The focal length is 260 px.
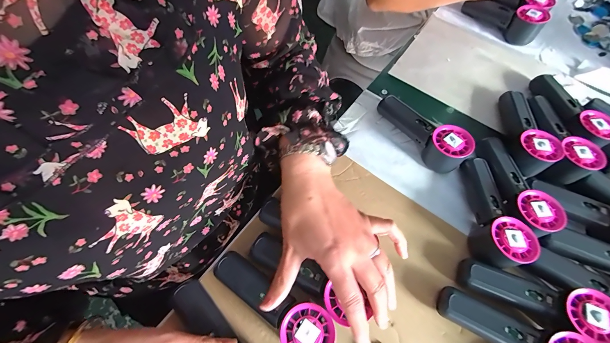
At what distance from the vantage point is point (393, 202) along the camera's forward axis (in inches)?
15.61

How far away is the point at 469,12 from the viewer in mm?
589

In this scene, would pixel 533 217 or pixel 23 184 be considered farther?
pixel 533 217

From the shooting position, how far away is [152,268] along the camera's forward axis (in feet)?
0.840

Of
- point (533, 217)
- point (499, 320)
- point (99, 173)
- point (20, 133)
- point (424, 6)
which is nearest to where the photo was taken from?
point (20, 133)

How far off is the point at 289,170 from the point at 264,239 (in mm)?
108

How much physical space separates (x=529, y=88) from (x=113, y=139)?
64.3cm

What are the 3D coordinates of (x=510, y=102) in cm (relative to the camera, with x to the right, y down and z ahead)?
(35.8, -12.0, 46.2)

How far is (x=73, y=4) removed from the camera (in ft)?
0.419

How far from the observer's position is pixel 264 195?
0.418 m

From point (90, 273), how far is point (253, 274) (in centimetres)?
16.8

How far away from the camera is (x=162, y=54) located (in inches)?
6.26

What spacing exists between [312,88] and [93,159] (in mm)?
211

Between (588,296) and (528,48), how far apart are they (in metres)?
0.488

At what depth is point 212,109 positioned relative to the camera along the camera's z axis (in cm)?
19.2

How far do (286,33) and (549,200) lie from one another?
1.316ft

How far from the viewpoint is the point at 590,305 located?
0.297 metres

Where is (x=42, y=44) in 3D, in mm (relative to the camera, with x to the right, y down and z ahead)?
(-124, -60, 125)

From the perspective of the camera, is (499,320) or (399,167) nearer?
(499,320)

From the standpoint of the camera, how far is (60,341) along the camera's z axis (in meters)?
0.221

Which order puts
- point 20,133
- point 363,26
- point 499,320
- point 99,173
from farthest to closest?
1. point 363,26
2. point 499,320
3. point 99,173
4. point 20,133

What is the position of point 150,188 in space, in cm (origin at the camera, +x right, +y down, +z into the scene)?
(-10.8, 1.2, 18.5)
